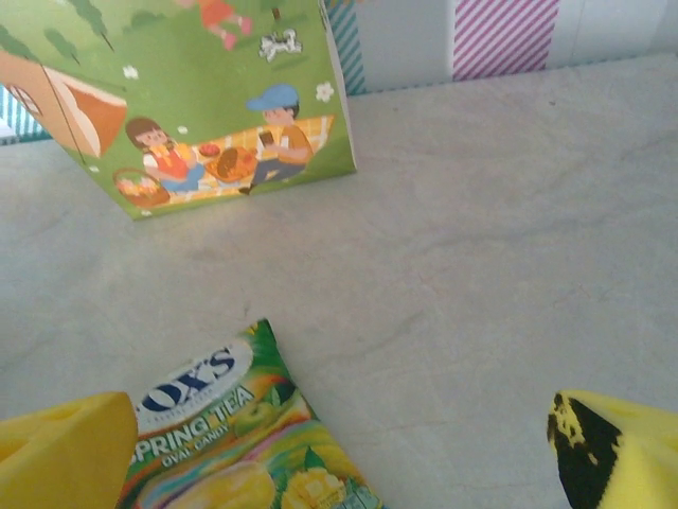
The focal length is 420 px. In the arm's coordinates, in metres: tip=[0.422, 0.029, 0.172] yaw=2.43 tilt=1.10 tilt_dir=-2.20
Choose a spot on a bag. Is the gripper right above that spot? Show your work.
Bag: pixel (186, 103)
Going straight down, the gripper lands at: (388, 498)
Error right in the picture ≈ -0.109 m
Error up in the picture ≈ 0.220 m
Picture right, in the arm's axes = (cos(yaw), sin(yaw)) = (cos(2.43), sin(2.43)) = (-0.757, 0.653)
Picture up, in the arm's axes = (-sin(yaw), cos(yaw)) = (-0.653, -0.757)
Move = error right × picture right + error up × picture up = -0.109 × (-0.757, 0.653) + 0.220 × (-0.653, -0.757) = (-0.061, -0.238) m
Target = tip + move = (0.422, 0.029) + (-0.061, -0.238) = (0.361, -0.209) m
Distance to move = √((-0.061)² + (-0.238)²) = 0.246 m
Lined up (within 0.02 m)? 0.246 ≥ 0.02, so no
